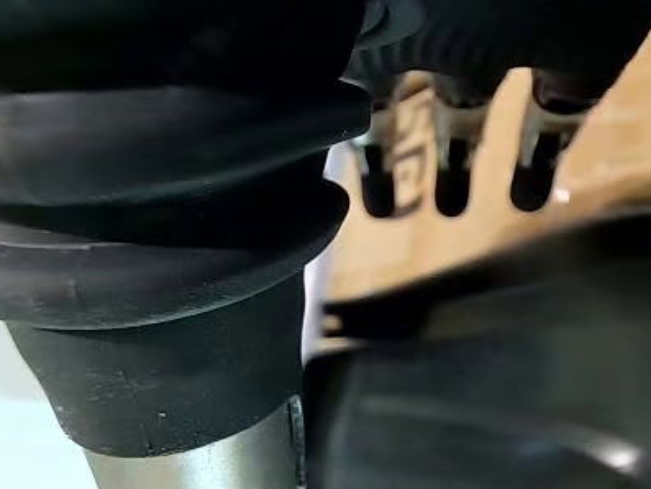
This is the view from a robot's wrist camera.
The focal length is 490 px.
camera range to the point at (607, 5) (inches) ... 3
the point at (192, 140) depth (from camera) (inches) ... 2
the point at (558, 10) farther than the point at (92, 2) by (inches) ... 1
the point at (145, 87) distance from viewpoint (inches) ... 2
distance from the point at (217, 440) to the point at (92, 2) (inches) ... 2
